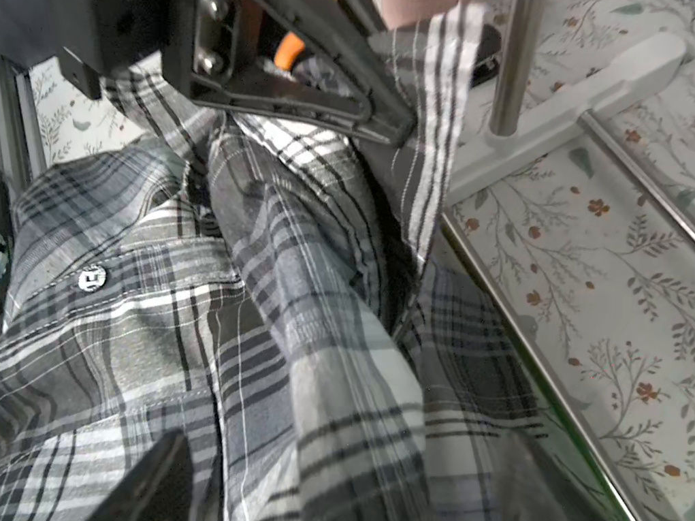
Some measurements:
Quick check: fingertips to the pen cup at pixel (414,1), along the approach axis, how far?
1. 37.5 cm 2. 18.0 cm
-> 1
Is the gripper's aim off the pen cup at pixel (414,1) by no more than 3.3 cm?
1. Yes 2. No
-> 2
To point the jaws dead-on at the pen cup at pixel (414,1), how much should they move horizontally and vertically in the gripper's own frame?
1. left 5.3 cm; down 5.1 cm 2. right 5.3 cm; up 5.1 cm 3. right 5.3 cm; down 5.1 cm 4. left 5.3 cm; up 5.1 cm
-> 2
